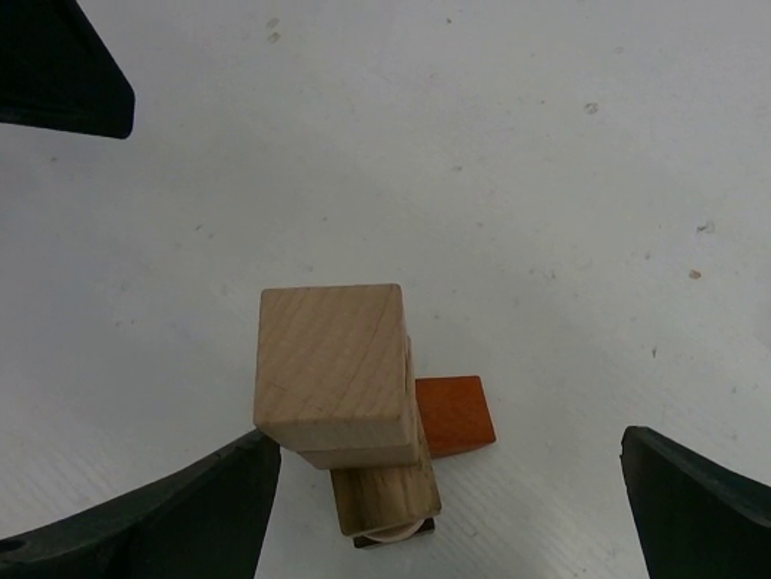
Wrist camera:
Suppose a hand passes sideways just in front of the lens, blocking the orange block at (455, 416) earlier than the wood block tower. From which side, left or right, did it enter?
A. left
B. right
B.
In a swap of the orange block at (455, 416) and the wood block tower, is the wood block tower's trip across the image toward the right or left?
A. right
B. left
A.
